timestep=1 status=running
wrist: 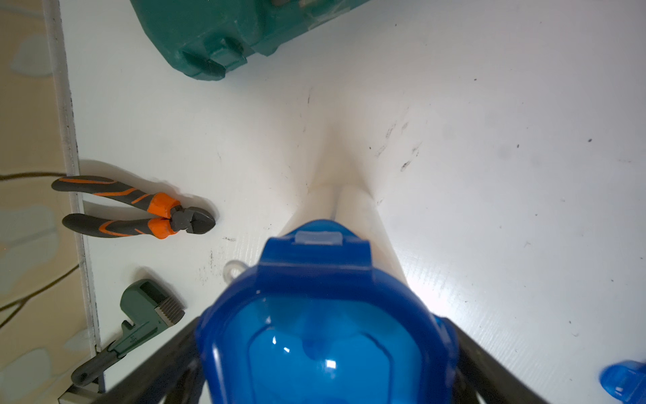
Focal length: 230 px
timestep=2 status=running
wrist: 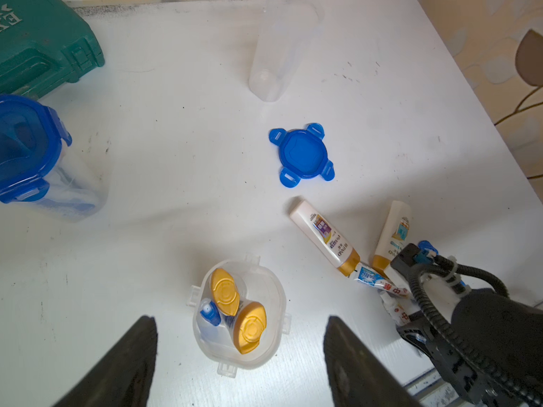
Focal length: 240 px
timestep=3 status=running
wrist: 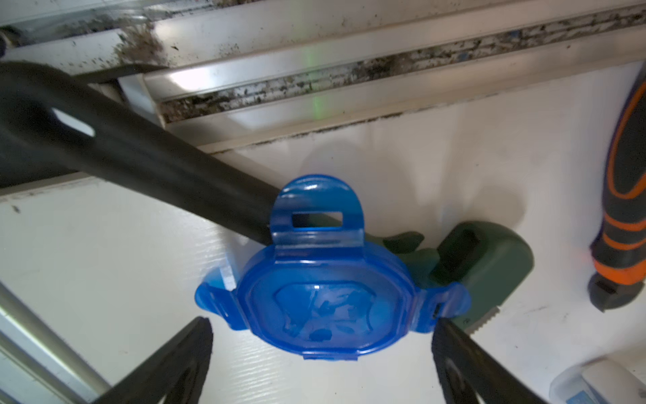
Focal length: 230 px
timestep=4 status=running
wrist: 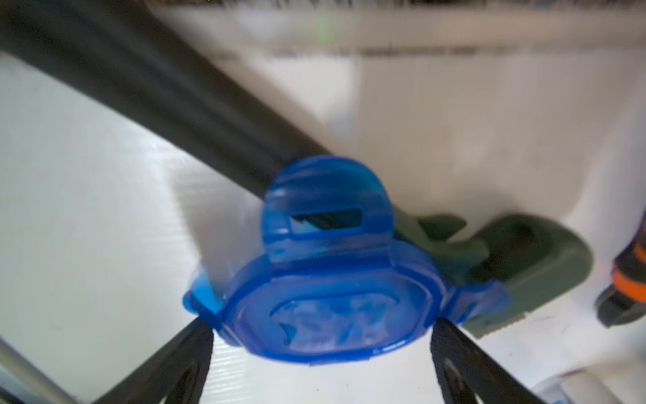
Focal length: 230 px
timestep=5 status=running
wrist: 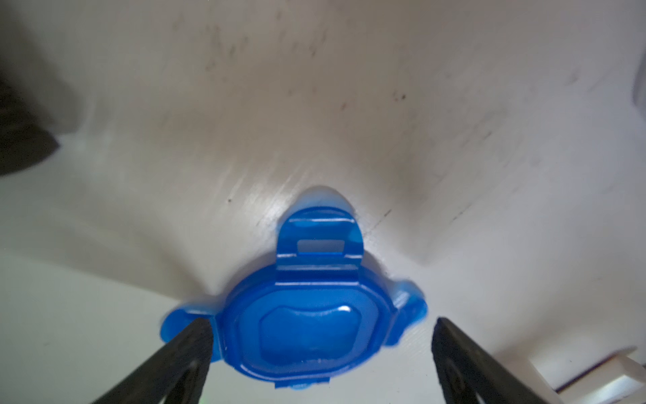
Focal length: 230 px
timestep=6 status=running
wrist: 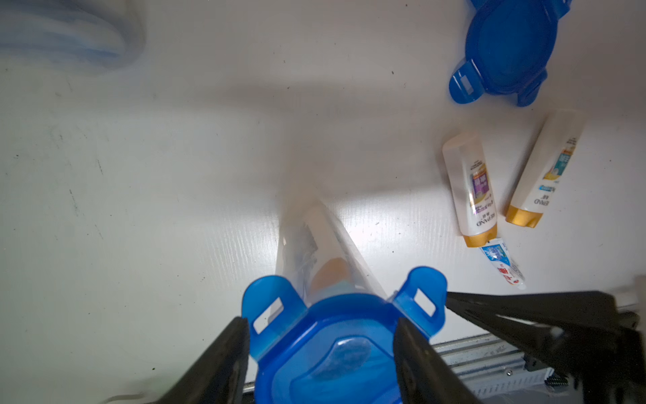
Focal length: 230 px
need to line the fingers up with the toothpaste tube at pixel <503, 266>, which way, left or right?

right

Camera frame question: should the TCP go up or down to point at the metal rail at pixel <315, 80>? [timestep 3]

up

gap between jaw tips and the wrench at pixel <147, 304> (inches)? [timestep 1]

9.7in

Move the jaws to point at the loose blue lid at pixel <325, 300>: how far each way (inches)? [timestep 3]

0.1in to the right, 0.3in up

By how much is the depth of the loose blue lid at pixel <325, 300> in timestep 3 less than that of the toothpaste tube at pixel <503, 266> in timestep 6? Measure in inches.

7.1in

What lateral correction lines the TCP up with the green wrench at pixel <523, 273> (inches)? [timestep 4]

3.0in to the right

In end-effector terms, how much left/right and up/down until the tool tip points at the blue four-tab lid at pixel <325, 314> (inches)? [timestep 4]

0.0in to the right, 0.7in up

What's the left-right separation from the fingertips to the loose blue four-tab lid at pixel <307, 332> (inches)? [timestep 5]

0.3in to the left

